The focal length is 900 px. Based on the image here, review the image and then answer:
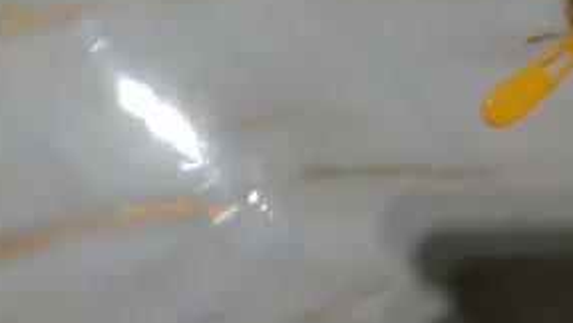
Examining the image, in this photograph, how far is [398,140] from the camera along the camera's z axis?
1.295 ft

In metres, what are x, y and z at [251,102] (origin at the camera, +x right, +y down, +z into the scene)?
(-0.015, -0.026, 0.394)

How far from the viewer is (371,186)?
39.4cm

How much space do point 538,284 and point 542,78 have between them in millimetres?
90

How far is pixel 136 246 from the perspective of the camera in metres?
0.390

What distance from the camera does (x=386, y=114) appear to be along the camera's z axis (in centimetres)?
39.5

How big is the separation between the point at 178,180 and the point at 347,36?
9.7 cm

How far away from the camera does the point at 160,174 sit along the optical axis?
1.285ft

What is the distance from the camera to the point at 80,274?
38.9 centimetres

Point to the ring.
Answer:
(526, 82)

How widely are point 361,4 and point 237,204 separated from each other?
102 mm

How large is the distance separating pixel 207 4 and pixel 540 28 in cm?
14.6

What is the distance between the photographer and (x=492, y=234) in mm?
394

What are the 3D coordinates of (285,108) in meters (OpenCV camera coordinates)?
(0.000, -0.023, 0.394)

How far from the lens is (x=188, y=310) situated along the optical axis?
1.279ft
